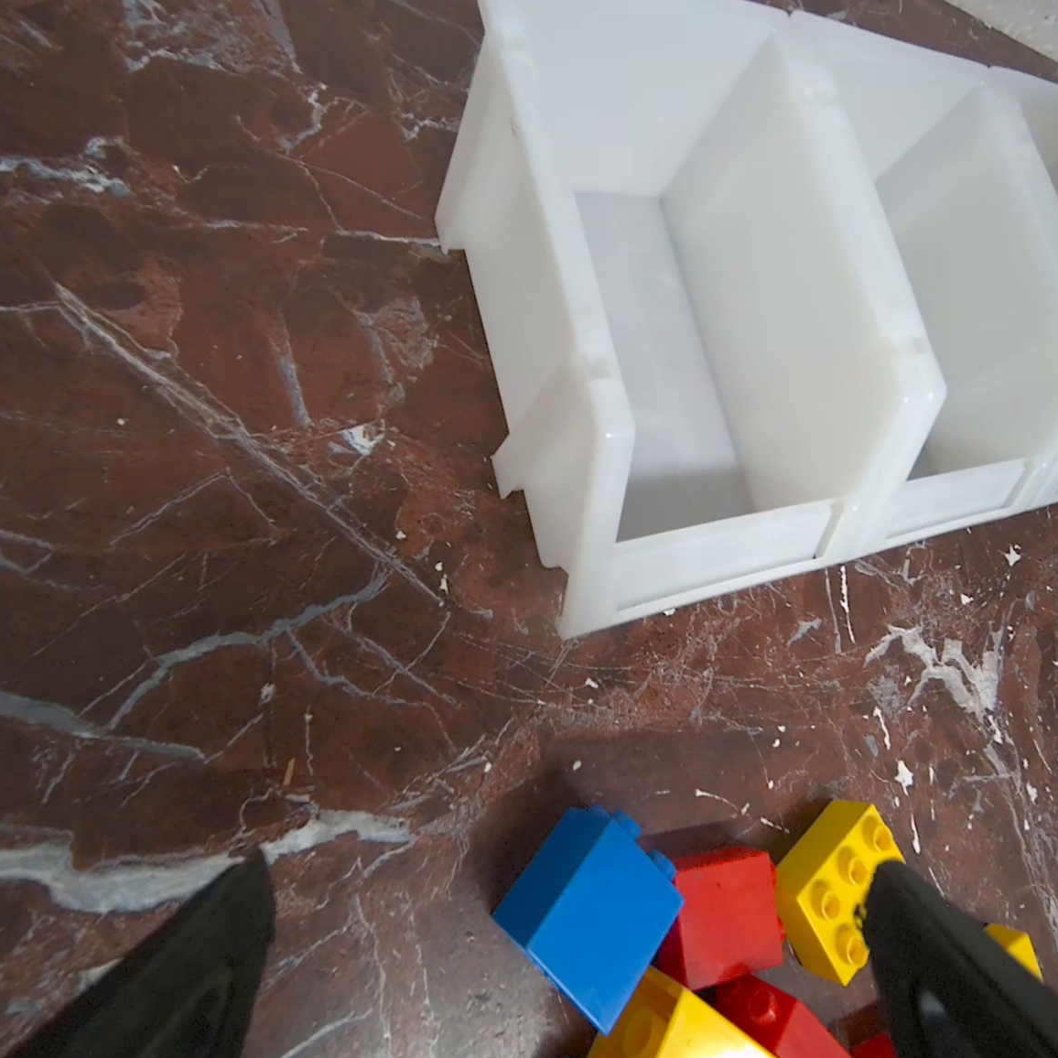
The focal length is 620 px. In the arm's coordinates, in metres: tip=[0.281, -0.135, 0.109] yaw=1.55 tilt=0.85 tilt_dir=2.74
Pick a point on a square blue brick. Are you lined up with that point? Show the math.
Square blue brick: at (590, 909)
Going straight down, the gripper lands at: (425, 833)
Error right in the image ≈ 0.039 m
Error up in the image ≈ -0.016 m
Image right, in the arm's axes = (cos(yaw), sin(yaw)) = (cos(1.55), sin(1.55)) = (0.021, 1.000)
Image up, in the arm's axes = (-sin(yaw), cos(yaw)) = (-1.000, 0.021)
Move = error right × image right + error up × image up = 0.039 × (0.021, 1.000) + (-0.016) × (-1.000, 0.021) = (0.017, 0.039) m
Target = tip + move = (0.281, -0.135) + (0.017, 0.039) = (0.298, -0.096) m
Length of the move = √(0.017² + 0.039²) = 0.043 m
Lined up (within 0.02 m)? 0.043 ≥ 0.02, so no
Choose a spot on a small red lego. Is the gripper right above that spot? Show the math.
Small red lego: at (725, 940)
Going straight down, the gripper lands at: (425, 833)
Error right in the image ≈ 0.095 m
Error up in the image ≈ -0.032 m
Image right, in the arm's axes = (cos(yaw), sin(yaw)) = (cos(1.55), sin(1.55)) = (0.021, 1.000)
Image up, in the arm's axes = (-sin(yaw), cos(yaw)) = (-1.000, 0.021)
Move = error right × image right + error up × image up = 0.095 × (0.021, 1.000) + (-0.032) × (-1.000, 0.021) = (0.034, 0.094) m
Target = tip + move = (0.281, -0.135) + (0.034, 0.094) = (0.315, -0.041) m
Length of the move = √(0.034² + 0.094²) = 0.100 m
Lined up (within 0.02 m)? 0.100 ≥ 0.02, so no
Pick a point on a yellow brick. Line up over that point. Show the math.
Yellow brick: at (847, 844)
Going straight down, the gripper lands at: (425, 833)
Error right in the image ≈ 0.145 m
Error up in the image ≈ -0.008 m
Image right, in the arm's axes = (cos(yaw), sin(yaw)) = (cos(1.55), sin(1.55)) = (0.021, 1.000)
Image up, in the arm's axes = (-sin(yaw), cos(yaw)) = (-1.000, 0.021)
Move = error right × image right + error up × image up = 0.145 × (0.021, 1.000) + (-0.008) × (-1.000, 0.021) = (0.011, 0.145) m
Target = tip + move = (0.281, -0.135) + (0.011, 0.145) = (0.292, 0.010) m
Length of the move = √(0.011² + 0.145²) = 0.145 m
Lined up to begin with (within 0.02 m)? 0.145 ≥ 0.02, so no
